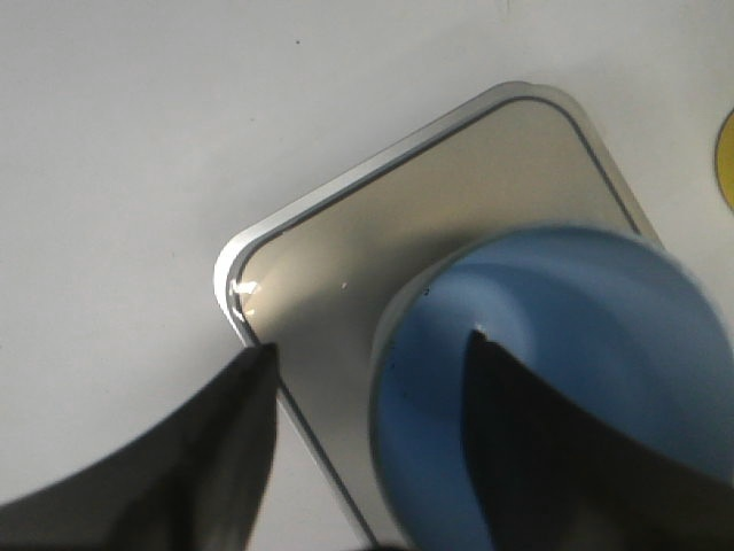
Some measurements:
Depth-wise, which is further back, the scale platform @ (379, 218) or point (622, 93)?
Point (622, 93)

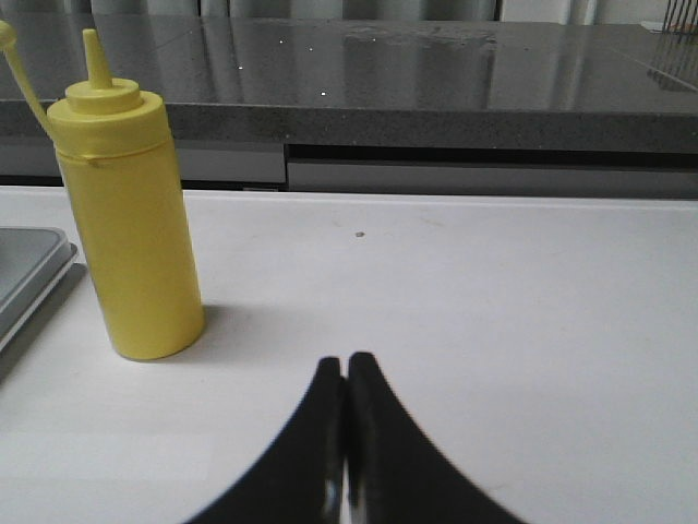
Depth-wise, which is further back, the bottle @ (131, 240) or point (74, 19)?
Point (74, 19)

